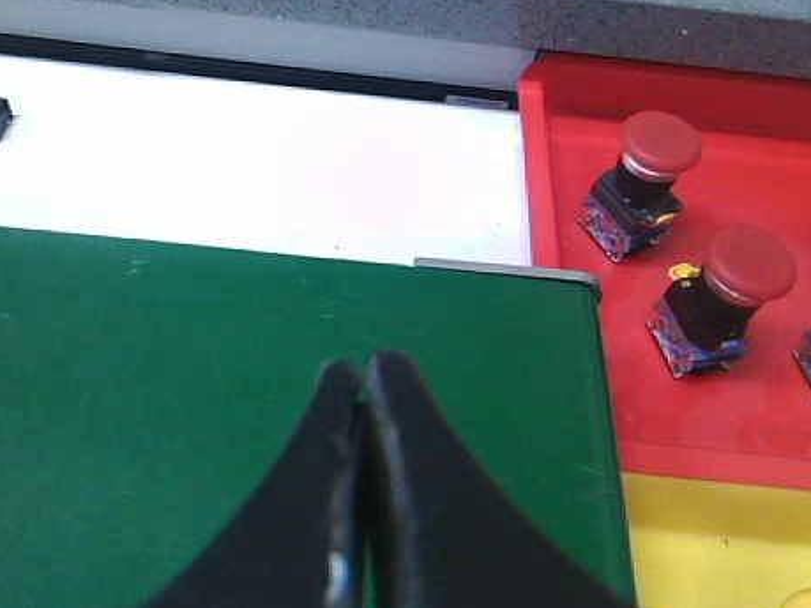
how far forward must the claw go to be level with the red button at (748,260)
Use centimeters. 22.9 cm
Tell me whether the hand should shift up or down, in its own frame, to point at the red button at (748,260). down
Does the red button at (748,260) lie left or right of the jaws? right
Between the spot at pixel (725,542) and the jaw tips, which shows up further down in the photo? the spot at pixel (725,542)
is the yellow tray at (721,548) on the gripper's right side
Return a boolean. true
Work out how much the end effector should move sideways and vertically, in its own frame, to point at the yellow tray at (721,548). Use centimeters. 14.8 cm to the right and 19.4 cm down
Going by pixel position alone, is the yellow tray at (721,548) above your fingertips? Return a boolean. false
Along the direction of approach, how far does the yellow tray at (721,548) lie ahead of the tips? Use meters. 0.184 m
